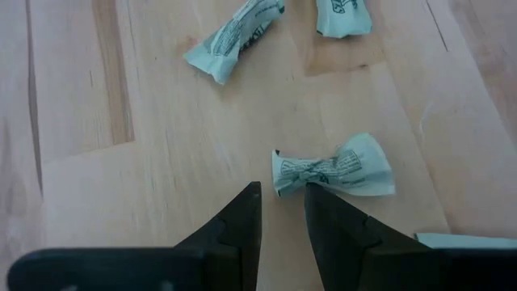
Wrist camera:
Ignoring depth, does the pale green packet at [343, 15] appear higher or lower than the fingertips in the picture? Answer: higher
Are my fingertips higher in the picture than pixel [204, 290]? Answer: yes
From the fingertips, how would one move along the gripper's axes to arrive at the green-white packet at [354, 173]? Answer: right by 3.0 cm, up by 0.7 cm, forward by 0.5 cm
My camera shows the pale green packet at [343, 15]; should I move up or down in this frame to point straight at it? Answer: up
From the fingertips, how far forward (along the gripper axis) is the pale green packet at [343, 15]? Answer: 5.2 cm
